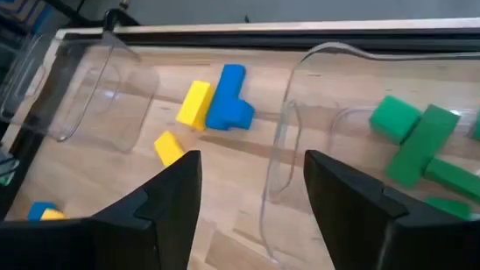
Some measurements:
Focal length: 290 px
1. what's the side-to-side gap from the fingers to the green block at (426, 141)
6.2 inches right.
2. For this image, determine the depth of the green block at (426, 141).
9.5 inches.
3. Checking alignment with the yellow block at (192, 115): does the arm go left or right?
Left.
